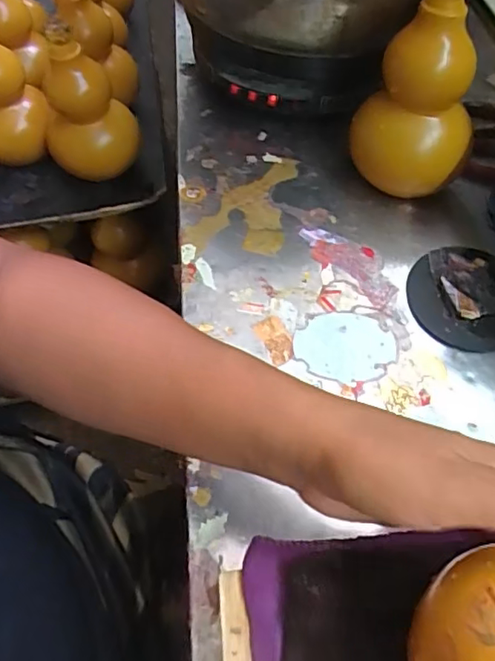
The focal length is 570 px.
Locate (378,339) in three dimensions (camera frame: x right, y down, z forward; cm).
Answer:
(9.5, 0.5, 40.8)

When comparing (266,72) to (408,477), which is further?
(266,72)

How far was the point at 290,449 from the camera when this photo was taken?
0.25m

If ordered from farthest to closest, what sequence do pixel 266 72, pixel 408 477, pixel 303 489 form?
pixel 266 72 → pixel 303 489 → pixel 408 477

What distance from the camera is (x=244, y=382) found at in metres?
0.27

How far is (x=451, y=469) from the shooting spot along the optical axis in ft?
0.71

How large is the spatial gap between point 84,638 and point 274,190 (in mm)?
343

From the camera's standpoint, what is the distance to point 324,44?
0.44 metres

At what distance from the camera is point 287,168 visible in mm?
505

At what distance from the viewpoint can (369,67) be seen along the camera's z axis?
1.593ft

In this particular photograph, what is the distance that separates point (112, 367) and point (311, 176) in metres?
0.28

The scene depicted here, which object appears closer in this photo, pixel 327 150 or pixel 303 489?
pixel 303 489

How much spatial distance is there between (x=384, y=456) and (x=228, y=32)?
384mm

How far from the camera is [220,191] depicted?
0.49 meters

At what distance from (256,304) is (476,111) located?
0.34 metres

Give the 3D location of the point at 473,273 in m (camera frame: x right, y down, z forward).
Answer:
(0.174, -0.044, 0.427)

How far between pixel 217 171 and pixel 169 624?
13.80 inches

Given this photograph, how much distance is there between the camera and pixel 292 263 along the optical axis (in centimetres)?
44.2

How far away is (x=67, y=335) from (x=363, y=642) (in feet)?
0.67

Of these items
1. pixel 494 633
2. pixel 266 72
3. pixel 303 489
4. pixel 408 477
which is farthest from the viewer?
pixel 266 72

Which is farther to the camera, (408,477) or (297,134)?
(297,134)

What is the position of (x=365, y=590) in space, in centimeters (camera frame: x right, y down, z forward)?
(5.5, 11.9, 27.5)

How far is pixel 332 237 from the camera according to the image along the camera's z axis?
45.6 cm
